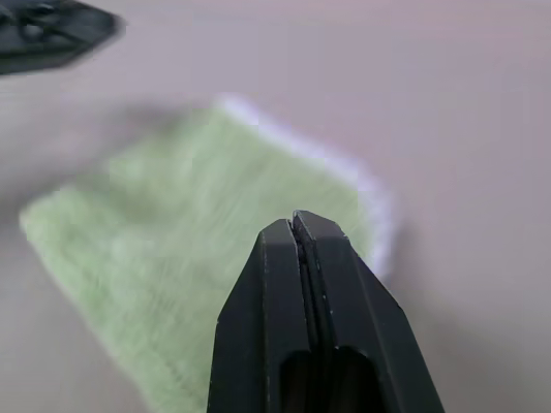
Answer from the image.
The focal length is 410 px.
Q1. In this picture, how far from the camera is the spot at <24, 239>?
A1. 19.8 centimetres

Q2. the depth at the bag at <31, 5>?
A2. bag not found

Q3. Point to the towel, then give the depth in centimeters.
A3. <186, 228>, 19.2 centimetres

